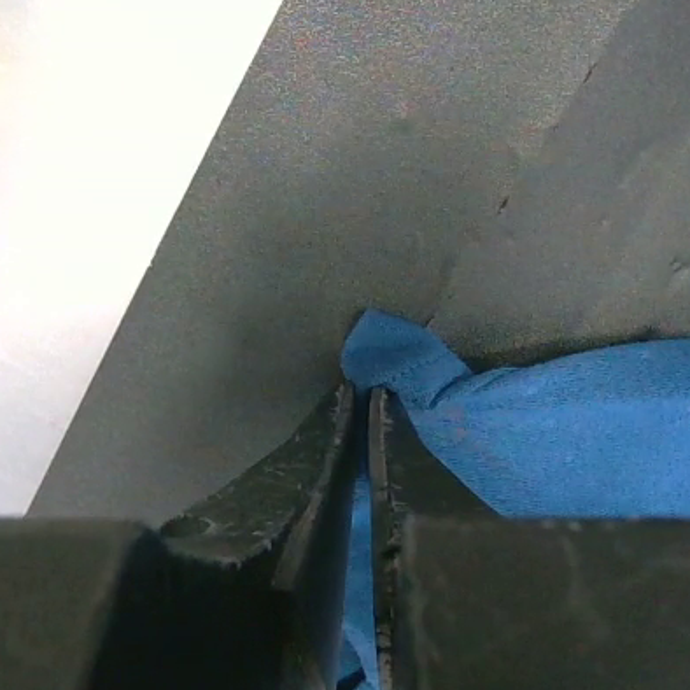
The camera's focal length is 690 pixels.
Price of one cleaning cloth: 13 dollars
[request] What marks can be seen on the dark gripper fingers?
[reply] Pale scuffs and scratches
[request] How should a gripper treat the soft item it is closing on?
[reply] Pinch it firmly but lift slowly so it doesn't slip or snag.
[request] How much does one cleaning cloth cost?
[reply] 13 dollars
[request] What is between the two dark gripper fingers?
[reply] Part of the blue fabric
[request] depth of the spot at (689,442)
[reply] about 0.153 m
